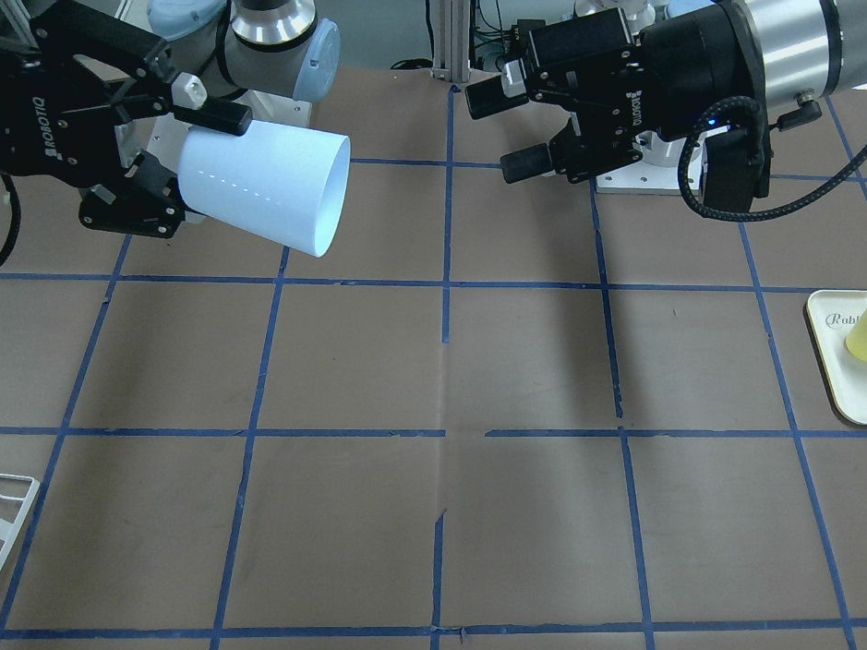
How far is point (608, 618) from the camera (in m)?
0.75
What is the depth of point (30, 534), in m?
0.77
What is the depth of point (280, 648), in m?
0.72
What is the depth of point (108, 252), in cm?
97.2
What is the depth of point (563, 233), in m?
1.03
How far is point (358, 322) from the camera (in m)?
0.93
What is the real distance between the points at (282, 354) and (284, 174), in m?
0.58
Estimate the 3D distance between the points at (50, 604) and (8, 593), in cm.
5.5
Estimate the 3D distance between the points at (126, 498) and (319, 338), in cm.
30.7
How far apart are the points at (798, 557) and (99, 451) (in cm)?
88.9
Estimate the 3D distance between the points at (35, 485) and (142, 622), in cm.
23.2
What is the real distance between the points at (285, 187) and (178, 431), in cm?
59.3
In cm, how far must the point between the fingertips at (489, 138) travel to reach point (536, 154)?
5.1
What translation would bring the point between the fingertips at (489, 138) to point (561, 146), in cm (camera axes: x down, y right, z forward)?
-0.6, 5.4, 3.7
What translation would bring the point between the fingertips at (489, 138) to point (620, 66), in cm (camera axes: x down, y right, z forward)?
-2.6, 8.0, -5.9
